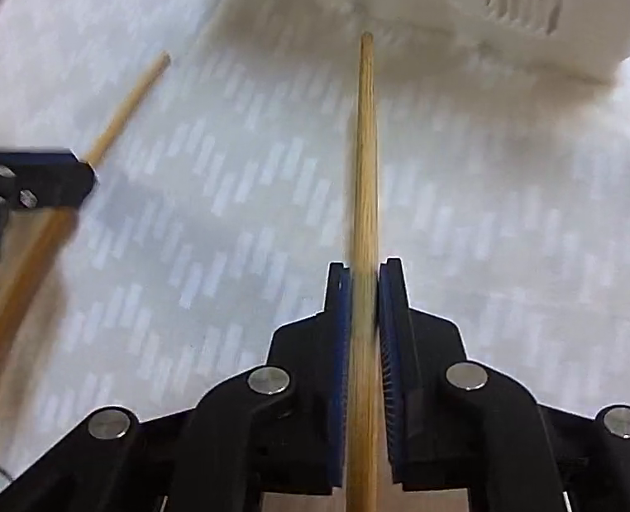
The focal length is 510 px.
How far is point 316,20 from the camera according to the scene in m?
0.196

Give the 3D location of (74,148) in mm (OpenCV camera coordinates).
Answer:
(-108, -44, 207)

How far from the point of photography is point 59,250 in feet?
0.630

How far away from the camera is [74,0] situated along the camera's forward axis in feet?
0.808

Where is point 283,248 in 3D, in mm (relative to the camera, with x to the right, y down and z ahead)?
(-10, -2, 169)

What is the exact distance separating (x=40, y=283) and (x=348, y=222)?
0.129m

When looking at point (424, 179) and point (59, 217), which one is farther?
point (59, 217)

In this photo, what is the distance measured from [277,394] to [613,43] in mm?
146

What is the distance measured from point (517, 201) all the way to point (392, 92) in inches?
2.40

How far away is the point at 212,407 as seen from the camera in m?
0.080

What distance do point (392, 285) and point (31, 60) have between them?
0.243 m

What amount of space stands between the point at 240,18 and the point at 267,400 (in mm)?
180

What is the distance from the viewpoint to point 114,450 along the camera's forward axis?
0.229 ft

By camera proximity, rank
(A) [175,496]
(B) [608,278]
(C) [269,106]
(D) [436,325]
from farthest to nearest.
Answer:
(C) [269,106] → (B) [608,278] → (D) [436,325] → (A) [175,496]

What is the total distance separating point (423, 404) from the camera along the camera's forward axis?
0.270ft

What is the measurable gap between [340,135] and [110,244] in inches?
3.82

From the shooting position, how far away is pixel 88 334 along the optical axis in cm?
17.7

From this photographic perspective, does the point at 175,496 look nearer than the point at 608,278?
Yes

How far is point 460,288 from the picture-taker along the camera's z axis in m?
0.151

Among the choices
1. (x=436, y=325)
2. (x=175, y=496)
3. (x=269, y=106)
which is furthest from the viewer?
(x=269, y=106)

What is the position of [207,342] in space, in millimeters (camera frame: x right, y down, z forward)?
(-35, 29, 166)

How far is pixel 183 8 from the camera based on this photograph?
21.8cm

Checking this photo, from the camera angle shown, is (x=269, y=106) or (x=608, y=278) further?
(x=269, y=106)
